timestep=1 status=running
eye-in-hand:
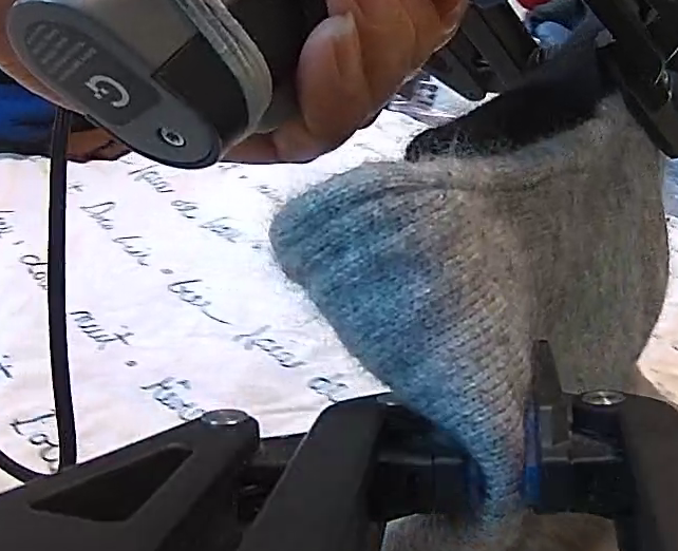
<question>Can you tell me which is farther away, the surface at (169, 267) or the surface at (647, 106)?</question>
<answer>surface at (169, 267)</answer>
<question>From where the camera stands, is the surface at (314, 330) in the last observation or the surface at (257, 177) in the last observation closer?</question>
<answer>surface at (314, 330) in the last observation</answer>
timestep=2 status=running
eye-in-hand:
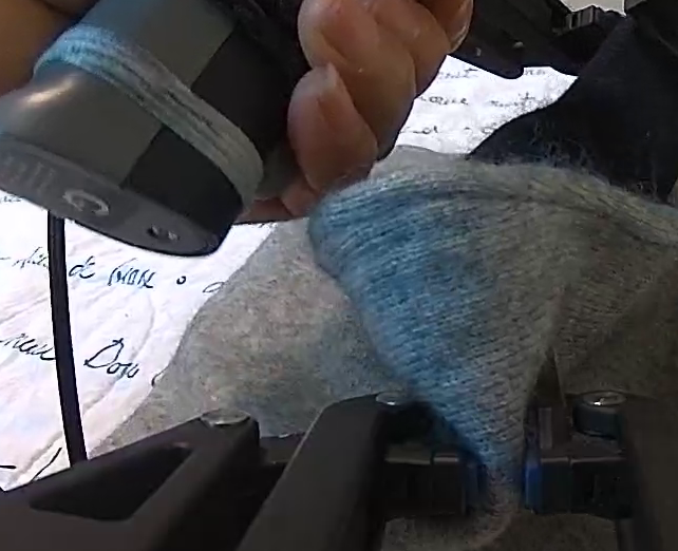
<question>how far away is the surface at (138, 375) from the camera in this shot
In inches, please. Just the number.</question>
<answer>12.7</answer>
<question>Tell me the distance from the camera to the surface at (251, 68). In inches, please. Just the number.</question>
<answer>5.9</answer>
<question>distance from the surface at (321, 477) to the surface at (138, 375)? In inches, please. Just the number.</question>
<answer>10.1</answer>
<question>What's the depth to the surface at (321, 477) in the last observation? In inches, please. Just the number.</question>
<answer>3.2</answer>
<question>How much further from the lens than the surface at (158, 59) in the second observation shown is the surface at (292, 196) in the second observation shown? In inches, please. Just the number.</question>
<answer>1.0</answer>
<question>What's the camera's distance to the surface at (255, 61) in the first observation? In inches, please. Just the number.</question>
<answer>5.1</answer>
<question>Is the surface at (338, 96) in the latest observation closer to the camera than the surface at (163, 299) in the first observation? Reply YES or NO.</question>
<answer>YES.</answer>
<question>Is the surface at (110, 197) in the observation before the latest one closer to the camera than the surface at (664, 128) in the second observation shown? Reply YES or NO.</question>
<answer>NO.</answer>
